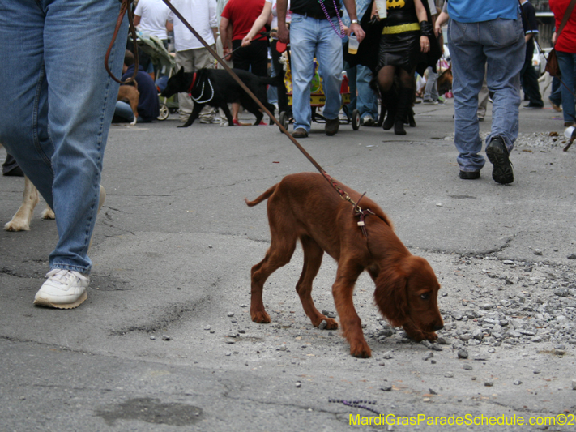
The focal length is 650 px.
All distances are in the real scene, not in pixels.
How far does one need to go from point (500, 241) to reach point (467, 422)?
2.31m

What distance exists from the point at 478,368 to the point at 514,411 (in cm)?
42

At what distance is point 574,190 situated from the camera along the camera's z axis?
544cm

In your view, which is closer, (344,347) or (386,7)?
(344,347)

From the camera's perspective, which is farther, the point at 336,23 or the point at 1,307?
the point at 336,23

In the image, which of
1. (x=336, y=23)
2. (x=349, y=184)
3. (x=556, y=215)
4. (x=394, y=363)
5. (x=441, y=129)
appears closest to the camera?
(x=394, y=363)

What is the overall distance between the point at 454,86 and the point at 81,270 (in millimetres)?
4054

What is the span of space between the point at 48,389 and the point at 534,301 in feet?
7.44

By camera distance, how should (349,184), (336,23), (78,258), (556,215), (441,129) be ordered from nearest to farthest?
(78,258) → (556,215) → (349,184) → (336,23) → (441,129)

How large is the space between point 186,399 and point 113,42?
1.66 m

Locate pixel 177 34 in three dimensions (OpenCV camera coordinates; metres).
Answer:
(-1.90, -3.10, 11.19)

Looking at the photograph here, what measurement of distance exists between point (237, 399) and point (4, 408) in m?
0.71

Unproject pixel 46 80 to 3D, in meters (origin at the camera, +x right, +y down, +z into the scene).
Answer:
(-1.11, -0.62, 2.99)

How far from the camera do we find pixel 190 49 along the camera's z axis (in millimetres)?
11331

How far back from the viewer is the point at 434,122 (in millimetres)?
10989

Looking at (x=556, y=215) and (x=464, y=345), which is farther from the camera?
(x=556, y=215)

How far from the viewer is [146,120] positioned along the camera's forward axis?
11.7 meters

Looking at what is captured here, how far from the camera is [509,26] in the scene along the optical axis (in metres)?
5.43

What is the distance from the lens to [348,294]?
264 cm

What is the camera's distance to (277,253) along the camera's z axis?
2963 mm

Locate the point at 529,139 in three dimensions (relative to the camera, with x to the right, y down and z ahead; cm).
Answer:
(304, -96, 828)

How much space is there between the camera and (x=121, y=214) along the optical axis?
4.74 metres

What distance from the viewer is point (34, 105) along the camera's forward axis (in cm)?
299
